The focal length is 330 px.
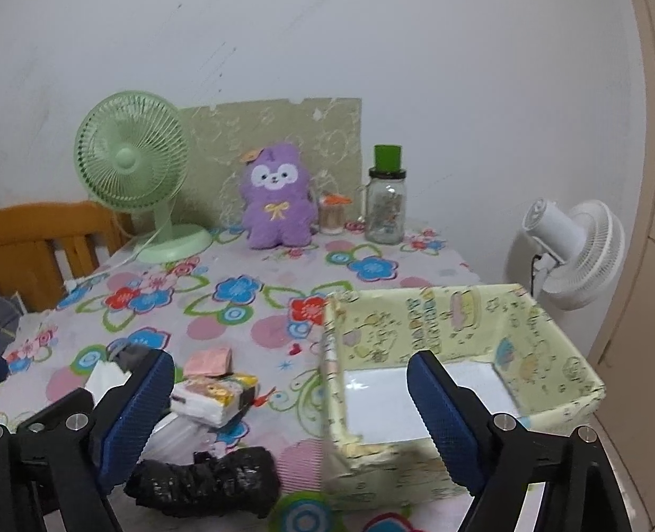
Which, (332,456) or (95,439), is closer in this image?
(95,439)

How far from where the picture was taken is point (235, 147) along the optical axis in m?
0.668

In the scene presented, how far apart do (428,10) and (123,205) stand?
2.530 feet

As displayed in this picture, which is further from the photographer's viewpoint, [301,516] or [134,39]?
[134,39]

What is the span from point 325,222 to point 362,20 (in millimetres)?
468

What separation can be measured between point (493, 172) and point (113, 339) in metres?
0.870

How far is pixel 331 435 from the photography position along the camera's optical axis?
15.4cm

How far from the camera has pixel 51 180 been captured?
0.624 m

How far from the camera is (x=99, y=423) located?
0.197ft

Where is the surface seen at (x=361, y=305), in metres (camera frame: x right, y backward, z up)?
(0.030, -0.280, -0.034)

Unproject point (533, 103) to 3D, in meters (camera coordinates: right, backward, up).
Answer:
(0.557, -0.657, 0.420)

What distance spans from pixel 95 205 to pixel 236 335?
0.569 meters

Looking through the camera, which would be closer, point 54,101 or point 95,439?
point 95,439

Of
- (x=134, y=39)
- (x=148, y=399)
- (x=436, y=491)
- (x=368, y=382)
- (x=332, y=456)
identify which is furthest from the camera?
(x=134, y=39)

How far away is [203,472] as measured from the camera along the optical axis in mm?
189

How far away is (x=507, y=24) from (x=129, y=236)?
1103mm

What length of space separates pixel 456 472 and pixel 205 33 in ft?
2.594

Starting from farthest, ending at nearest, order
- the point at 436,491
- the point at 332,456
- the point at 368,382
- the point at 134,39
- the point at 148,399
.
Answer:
the point at 134,39
the point at 368,382
the point at 436,491
the point at 332,456
the point at 148,399

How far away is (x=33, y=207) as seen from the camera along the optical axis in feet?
2.005

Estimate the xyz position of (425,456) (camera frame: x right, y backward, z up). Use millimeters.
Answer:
(54, -143, -98)

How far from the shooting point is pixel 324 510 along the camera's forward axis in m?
0.191

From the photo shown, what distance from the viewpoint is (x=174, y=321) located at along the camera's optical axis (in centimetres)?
40.2

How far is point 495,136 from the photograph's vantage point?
0.695m
